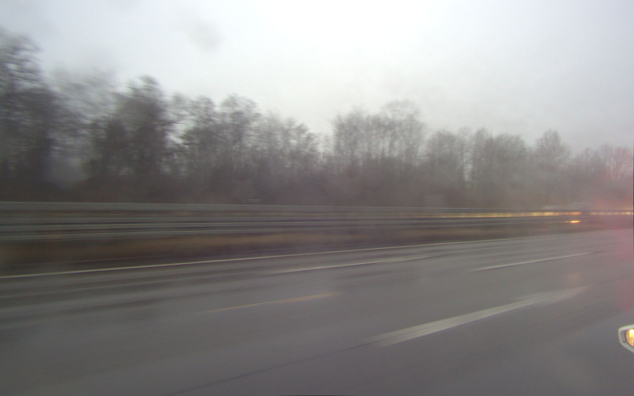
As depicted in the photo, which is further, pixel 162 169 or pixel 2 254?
pixel 162 169

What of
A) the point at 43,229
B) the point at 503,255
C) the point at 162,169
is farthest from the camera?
the point at 162,169

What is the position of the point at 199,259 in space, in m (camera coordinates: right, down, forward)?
(-3.09, 1.48, 8.42)

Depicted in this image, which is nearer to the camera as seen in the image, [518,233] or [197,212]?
[197,212]

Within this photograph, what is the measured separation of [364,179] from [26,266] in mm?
35554

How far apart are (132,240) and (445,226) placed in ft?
38.8

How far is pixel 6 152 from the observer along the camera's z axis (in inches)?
1025

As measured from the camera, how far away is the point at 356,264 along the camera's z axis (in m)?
7.64

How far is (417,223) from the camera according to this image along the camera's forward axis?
13.6 metres

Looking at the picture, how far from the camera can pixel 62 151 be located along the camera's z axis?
1204 inches

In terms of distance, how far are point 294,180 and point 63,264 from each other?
103 ft

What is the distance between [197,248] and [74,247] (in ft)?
8.65

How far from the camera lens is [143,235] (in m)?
8.92

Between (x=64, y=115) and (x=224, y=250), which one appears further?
(x=64, y=115)

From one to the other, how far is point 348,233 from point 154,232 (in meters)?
5.95

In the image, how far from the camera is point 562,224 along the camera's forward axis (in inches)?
728

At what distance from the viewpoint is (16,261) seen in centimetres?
670

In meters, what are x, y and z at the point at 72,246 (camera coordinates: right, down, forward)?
(-5.72, 1.02, 7.54)

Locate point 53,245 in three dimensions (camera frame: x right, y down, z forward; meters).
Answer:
(-6.10, 1.00, 7.47)

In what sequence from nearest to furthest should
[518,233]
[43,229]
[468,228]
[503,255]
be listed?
[43,229]
[503,255]
[468,228]
[518,233]

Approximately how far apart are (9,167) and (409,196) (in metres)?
41.1

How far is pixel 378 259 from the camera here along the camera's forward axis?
810cm

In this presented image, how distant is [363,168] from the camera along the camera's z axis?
40.8 metres
